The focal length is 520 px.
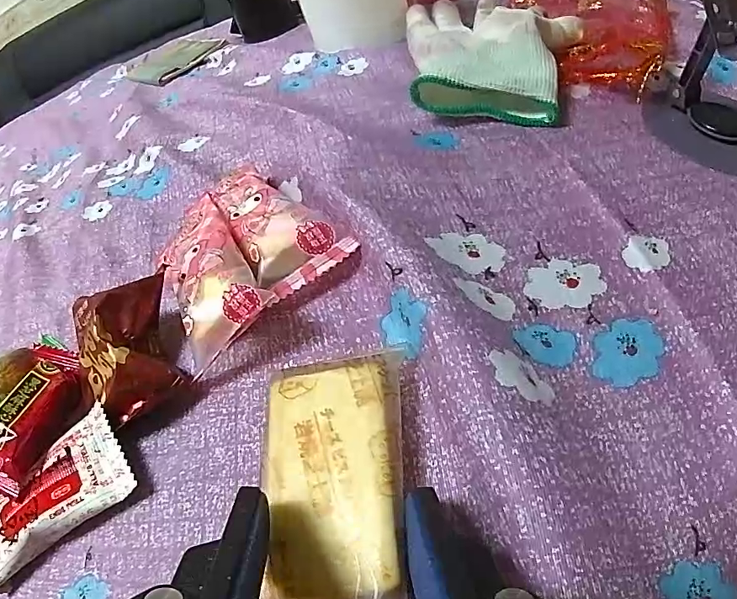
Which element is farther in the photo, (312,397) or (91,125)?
(91,125)

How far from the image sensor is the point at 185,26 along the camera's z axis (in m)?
1.248

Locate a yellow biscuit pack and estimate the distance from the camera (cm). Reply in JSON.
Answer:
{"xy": [331, 486], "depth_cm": 12.4}

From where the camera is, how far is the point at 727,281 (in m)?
0.148

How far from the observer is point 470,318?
141 mm

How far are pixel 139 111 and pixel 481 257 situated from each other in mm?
350

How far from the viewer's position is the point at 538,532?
10.1 centimetres

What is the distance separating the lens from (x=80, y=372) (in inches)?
6.81

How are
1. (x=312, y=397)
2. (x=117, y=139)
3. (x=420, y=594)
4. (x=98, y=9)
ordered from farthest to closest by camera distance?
(x=98, y=9)
(x=117, y=139)
(x=312, y=397)
(x=420, y=594)

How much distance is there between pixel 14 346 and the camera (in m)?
0.217

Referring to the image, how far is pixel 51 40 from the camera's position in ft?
4.044

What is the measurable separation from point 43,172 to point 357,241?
1.162 feet

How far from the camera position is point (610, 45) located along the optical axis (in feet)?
0.791

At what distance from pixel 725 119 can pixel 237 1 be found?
0.421 m

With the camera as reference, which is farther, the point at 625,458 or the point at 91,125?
the point at 91,125

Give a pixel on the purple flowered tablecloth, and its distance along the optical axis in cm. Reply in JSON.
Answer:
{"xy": [676, 259], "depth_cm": 15.9}

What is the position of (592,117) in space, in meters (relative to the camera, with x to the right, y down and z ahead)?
(0.111, -0.093, 0.229)

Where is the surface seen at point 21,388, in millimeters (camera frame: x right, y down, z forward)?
(-134, 31, 165)

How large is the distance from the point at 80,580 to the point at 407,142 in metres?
0.226

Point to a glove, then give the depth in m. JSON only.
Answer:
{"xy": [487, 61], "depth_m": 0.243}
